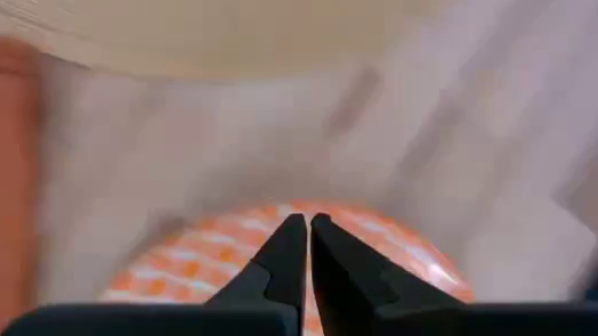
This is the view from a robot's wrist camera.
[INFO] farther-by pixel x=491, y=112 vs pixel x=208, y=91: 3.5 cm
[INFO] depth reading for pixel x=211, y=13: 16.1 cm
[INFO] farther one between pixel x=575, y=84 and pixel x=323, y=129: Pixel x=575, y=84
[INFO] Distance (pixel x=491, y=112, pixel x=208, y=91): 14.8 cm
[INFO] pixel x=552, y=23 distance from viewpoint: 20.2 cm
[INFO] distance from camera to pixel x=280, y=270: 6.9 cm
